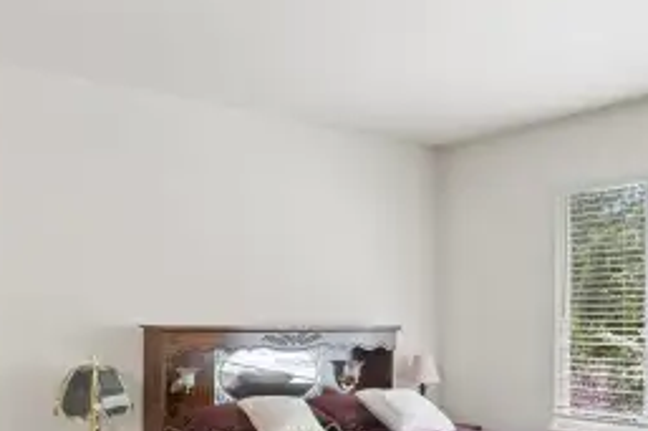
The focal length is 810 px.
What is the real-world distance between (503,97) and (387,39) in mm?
1101

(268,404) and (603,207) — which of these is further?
(603,207)

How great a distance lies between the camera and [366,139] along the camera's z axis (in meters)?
5.42

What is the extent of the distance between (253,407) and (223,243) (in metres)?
1.08

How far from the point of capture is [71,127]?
424 cm

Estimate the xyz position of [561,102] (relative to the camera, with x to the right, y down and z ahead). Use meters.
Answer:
(1.32, -0.61, 4.54)

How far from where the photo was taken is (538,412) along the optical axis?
15.9ft

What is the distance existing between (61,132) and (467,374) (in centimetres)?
296

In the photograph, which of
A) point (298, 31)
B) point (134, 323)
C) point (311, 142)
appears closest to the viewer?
point (298, 31)

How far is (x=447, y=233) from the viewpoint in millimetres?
5636

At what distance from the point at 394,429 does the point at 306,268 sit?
1244mm

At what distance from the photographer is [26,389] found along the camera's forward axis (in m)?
3.94

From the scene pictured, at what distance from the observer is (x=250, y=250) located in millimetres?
4791

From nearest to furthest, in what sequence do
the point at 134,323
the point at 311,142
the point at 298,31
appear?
the point at 298,31 < the point at 134,323 < the point at 311,142

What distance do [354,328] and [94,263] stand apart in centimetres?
163

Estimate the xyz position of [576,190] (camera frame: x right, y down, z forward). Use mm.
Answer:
(1510, -137, 4811)

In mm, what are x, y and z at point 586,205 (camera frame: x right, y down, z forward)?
(1579, -48, 4823)

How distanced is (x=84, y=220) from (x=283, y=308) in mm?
1286

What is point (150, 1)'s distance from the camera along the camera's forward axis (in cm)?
327

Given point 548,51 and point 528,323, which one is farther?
point 528,323

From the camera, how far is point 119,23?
11.5 ft

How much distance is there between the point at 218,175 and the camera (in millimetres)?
4712

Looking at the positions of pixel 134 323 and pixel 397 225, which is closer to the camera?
pixel 134 323
